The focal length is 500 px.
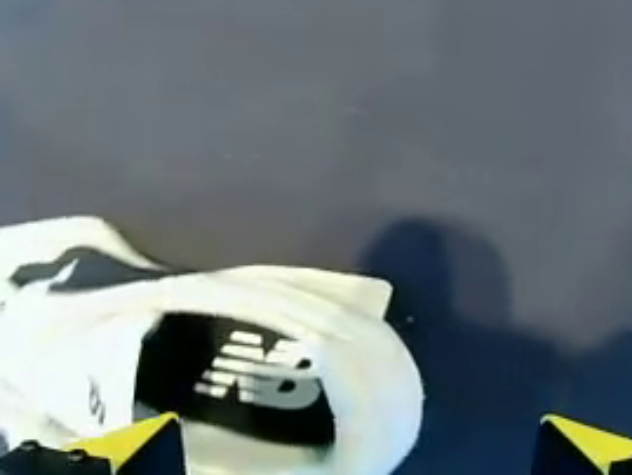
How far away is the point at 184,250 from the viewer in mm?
248

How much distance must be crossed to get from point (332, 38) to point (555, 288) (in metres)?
0.172

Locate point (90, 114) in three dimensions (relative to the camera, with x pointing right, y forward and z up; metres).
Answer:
(-0.131, 0.260, 0.071)

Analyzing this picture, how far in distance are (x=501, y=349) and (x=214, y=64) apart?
0.686 ft

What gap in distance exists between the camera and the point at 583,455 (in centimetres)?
7.8

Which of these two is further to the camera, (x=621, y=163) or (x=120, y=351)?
(x=621, y=163)

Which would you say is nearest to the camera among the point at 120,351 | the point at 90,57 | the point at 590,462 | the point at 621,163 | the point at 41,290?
the point at 590,462

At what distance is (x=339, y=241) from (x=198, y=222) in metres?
0.073

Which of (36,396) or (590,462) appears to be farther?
(36,396)

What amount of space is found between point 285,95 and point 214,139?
1.68 inches

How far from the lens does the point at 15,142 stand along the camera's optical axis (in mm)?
266

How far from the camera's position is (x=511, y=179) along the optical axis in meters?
0.230

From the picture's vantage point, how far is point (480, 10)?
236mm

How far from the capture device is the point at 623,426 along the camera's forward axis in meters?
0.215

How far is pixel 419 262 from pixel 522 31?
137mm

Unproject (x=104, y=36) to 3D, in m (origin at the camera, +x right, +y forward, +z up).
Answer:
(-0.129, 0.262, 0.120)

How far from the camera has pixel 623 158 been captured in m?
0.223

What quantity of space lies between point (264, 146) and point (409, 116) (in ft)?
0.244

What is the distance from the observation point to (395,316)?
0.766 feet

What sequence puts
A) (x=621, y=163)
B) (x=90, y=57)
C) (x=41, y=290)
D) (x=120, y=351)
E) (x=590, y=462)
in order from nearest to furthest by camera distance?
(x=590, y=462) → (x=120, y=351) → (x=41, y=290) → (x=621, y=163) → (x=90, y=57)

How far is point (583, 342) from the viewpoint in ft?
0.726

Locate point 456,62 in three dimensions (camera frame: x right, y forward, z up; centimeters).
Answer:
(7.1, 23.7, 9.1)

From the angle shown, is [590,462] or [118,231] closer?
[590,462]
